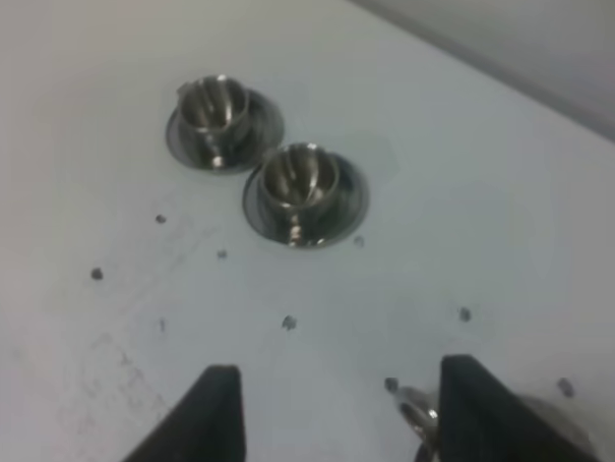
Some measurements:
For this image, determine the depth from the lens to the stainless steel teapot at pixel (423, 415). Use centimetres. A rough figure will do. Roughly 40 cm.
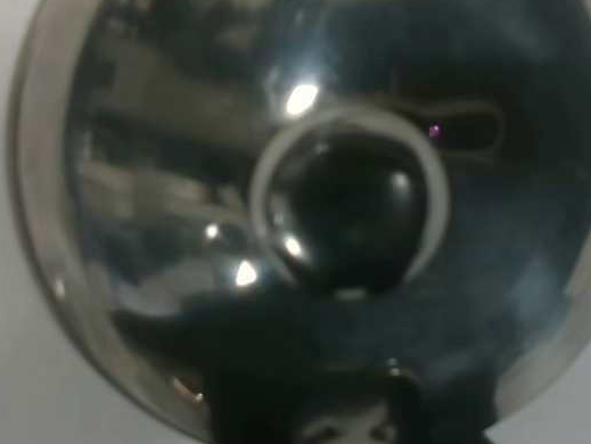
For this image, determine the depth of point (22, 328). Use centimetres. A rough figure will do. Roughly 21 cm.
